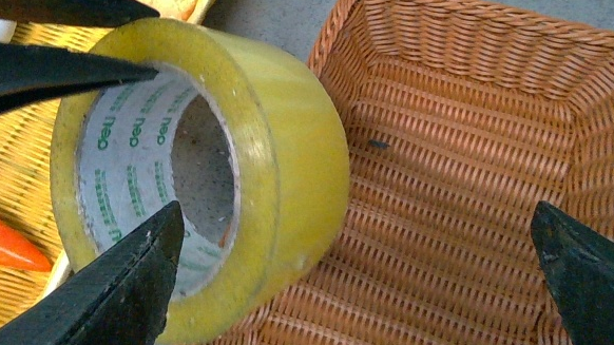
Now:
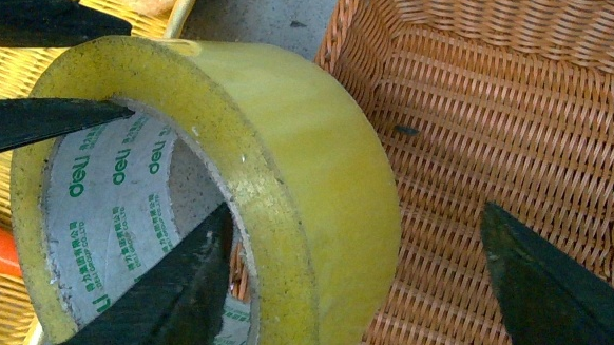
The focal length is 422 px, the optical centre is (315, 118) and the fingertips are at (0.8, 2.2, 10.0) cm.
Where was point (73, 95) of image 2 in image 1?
[117, 56]
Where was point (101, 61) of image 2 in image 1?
[137, 36]
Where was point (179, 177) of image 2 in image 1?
[180, 152]
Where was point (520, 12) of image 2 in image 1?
[476, 45]
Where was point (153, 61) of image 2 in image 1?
[176, 34]
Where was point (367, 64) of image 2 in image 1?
[345, 87]
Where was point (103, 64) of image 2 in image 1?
[139, 38]
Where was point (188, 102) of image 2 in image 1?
[199, 60]
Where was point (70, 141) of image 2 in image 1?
[105, 100]
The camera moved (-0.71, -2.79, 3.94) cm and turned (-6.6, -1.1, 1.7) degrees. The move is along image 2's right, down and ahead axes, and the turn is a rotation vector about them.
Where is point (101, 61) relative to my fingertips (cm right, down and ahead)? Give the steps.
Same point in image 1: (137, 36)
Lens distortion: small
Corrected for the turn = (137, 36) rotated by (6.6, 1.1, -1.7) degrees = (138, -10)
Disparity in y = -10 - 61 = -71 px
Pixels from centre = -10 - 118 = -128 px
Depth = (focal length * move down - pixels from centre * move ahead) / disparity = (422 * (-2.79) - (-128) * 3.94) / (-71) = (-1177.38 - (-504.32)) / (-71) = -673.06 / (-71) = 9.5 cm
Right of the camera = (x - centre x) * depth / focal length = (101 - 315) * 9.5 / 422 = -4.8 cm
Down from the camera = (y - centre y) * depth / focal length = (61 - 118) * 9.5 / 422 = -1.3 cm
Offset = (right, down, depth) - fingertips = (-4.8, -1.3, 9.5) - (0.8, 2.2, 10.0) = (-5.6, -3.5, -0.5) cm
Between the fingers? no
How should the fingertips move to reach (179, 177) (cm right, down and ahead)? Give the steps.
Same point in image 1: (180, 152)
Lens distortion: small
Corrected for the turn = (180, 152) rotated by (6.6, 1.1, -1.7) degrees = (190, 107)
Disparity in y = 107 - 177 = -70 px
Pixels from centre = 107 - 118 = -11 px
Depth = (focal length * move down - pixels from centre * move ahead) / disparity = (422 * (-2.79) - (-11) * 3.94) / (-70) = (-1177.38 - (-43.34)) / (-70) = -1134.04 / (-70) = 16.2 cm
Right of the camera = (x - centre x) * depth / focal length = (179 - 315) * 16.2 / 422 = -5.2 cm
Down from the camera = (y - centre y) * depth / focal length = (177 - 118) * 16.2 / 422 = 2.3 cm
Offset = (right, down, depth) - fingertips = (-5.2, 2.3, 16.2) - (0.8, 2.2, 10.0) = (-6.0, 0.1, 6.2) cm
Between the fingers? no
